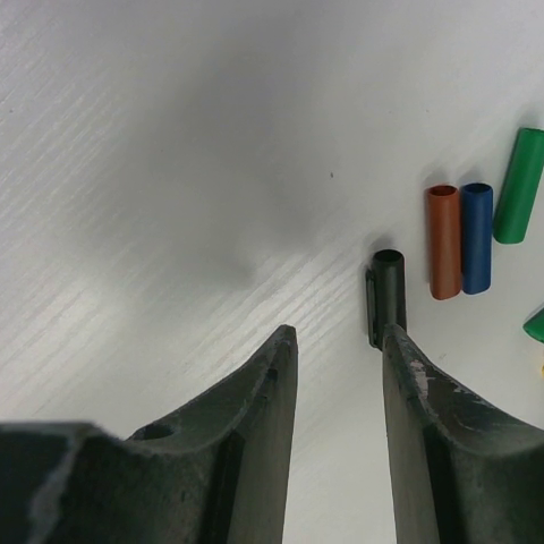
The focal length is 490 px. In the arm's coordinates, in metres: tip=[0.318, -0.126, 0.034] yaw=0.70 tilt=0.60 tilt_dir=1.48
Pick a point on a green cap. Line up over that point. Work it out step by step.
Green cap: pixel (533, 142)
Spot straight below the gripper: (308, 297)
Error right in the image ≈ 0.083 m
Error up in the image ≈ 0.047 m
Image right, in the arm's axes = (cos(yaw), sin(yaw)) = (cos(0.70), sin(0.70)) = (0.765, 0.644)
Image up, in the arm's axes = (-sin(yaw), cos(yaw)) = (-0.644, 0.765)
Move = error right · image right + error up · image up = 0.083 · (0.765, 0.644) + 0.047 · (-0.644, 0.765) = (0.033, 0.089) m
New position = tip + move = (0.318, -0.126) + (0.033, 0.089) = (0.351, -0.037) m
Length of the move = √(0.033² + 0.089²) = 0.095 m
Lined up already (within 0.02 m)? 0.095 ≥ 0.02, so no
